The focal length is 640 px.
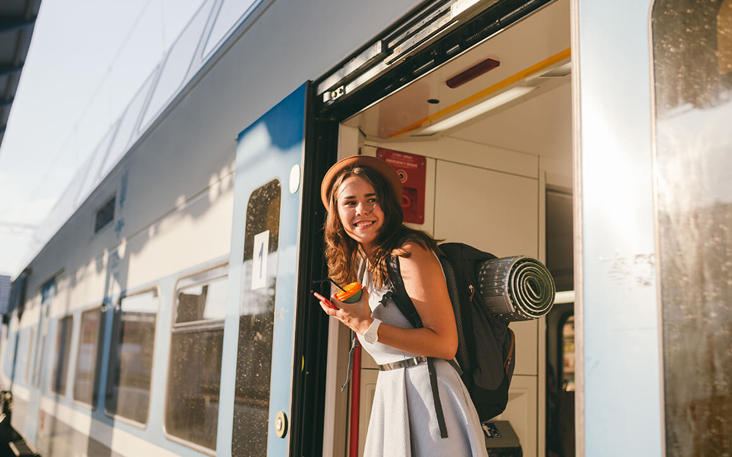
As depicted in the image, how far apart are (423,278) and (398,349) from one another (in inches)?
8.0

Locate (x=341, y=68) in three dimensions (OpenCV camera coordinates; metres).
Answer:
(-0.08, -0.55, 2.17)

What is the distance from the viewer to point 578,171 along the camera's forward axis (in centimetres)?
116

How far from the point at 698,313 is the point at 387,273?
969mm

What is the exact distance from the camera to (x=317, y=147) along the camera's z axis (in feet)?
7.64

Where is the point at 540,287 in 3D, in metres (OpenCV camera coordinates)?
(0.51, 0.17, 1.84)

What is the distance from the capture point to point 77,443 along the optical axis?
594cm

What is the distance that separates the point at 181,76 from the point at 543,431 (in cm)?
304

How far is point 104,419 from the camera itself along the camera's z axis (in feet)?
16.6

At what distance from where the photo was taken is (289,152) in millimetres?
2377

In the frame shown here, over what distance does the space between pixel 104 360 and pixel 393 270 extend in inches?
169

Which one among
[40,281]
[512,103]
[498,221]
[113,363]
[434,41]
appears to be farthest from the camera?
[40,281]

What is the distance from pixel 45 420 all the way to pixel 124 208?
463 centimetres

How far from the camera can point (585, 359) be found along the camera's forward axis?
3.59ft

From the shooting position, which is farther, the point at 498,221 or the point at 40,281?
the point at 40,281

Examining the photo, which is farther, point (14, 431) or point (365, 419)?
point (14, 431)

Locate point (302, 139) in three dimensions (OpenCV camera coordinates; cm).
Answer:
(-23, -32, 228)

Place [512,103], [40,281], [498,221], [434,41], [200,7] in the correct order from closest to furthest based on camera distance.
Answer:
[434,41], [512,103], [498,221], [200,7], [40,281]

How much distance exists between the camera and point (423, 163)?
2727mm

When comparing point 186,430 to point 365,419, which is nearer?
point 365,419

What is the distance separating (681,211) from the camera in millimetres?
966

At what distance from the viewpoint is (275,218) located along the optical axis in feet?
8.05

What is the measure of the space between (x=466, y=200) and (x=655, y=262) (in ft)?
6.08
